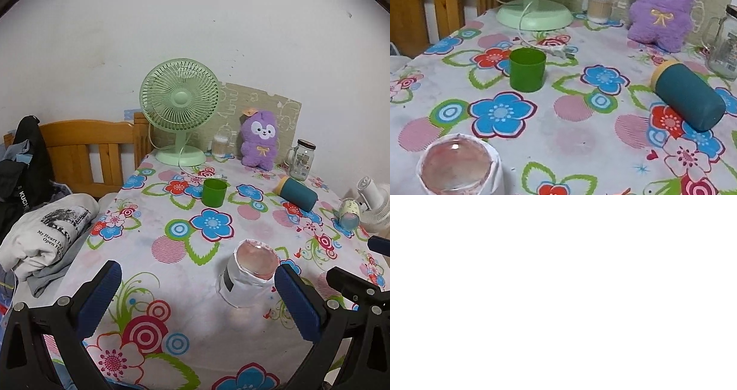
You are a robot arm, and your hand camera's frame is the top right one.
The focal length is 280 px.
Is the breadth of the green cup at pixel (528, 69) smaller than 0.1 metres?
=> yes
How far away does the teal bottle at pixel (688, 95) sit from the point where this was shot? In m, please.
=> 0.340 metres
How far do you reckon the green cup at pixel (528, 69) is from the teal bottle at pixel (688, 95)? In m, please.
=> 0.219 metres
